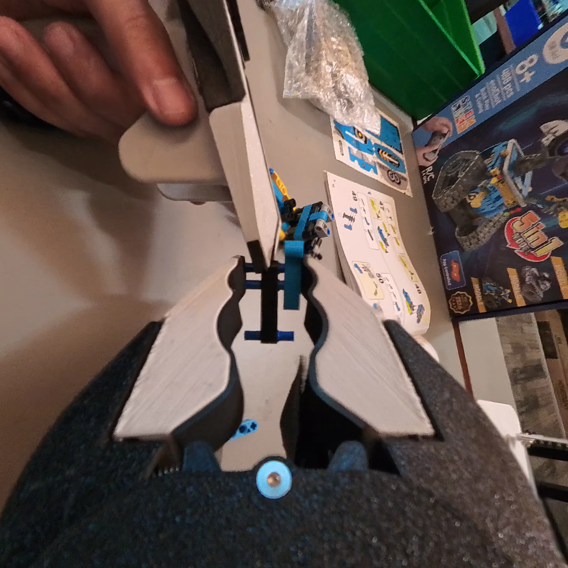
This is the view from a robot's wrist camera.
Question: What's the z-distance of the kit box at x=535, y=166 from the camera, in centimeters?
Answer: 36.0 cm

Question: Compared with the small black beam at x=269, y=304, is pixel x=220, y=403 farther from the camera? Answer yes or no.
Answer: no

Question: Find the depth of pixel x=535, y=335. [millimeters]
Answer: 3082 mm

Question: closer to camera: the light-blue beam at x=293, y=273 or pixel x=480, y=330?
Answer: the light-blue beam at x=293, y=273

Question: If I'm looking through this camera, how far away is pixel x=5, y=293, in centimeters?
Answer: 13.8 cm

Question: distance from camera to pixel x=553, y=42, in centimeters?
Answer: 35.6 cm

